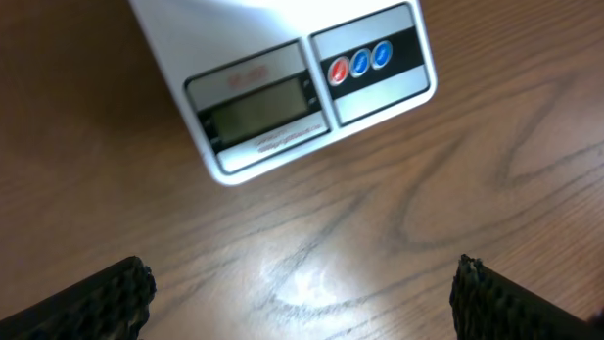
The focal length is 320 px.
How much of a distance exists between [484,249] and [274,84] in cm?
19.8

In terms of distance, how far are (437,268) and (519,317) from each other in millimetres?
173

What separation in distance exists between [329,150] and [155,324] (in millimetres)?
150

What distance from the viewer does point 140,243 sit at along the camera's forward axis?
18.5 centimetres

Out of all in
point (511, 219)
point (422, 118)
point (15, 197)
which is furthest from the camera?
point (511, 219)

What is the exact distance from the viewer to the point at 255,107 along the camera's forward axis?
0.176m

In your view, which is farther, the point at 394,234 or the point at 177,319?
the point at 394,234

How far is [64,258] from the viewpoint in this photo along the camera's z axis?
6.97 inches

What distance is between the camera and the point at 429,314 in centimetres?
23.2

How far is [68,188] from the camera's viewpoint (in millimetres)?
175

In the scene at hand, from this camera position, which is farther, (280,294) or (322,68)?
(280,294)

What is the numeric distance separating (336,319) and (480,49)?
0.217 metres

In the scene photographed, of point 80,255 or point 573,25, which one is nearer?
point 80,255

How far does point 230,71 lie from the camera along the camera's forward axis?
16.8 centimetres

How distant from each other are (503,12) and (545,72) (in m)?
0.058

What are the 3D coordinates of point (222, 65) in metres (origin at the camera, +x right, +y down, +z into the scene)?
(-0.041, -0.055, 0.167)

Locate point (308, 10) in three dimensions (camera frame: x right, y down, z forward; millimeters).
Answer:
(4, -87, 173)

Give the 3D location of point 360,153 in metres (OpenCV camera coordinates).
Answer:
(0.039, -0.011, 0.211)

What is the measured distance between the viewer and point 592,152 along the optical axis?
25.6 centimetres

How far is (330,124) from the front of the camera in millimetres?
189

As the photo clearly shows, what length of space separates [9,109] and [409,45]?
22.4 cm

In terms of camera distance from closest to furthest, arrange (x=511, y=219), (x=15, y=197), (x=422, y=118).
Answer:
(x=15, y=197) < (x=422, y=118) < (x=511, y=219)

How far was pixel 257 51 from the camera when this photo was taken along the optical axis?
170 mm
